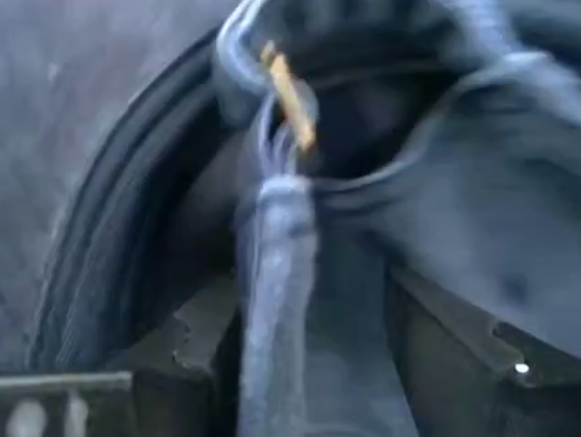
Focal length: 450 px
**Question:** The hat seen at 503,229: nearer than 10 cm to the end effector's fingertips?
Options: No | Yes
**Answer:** Yes

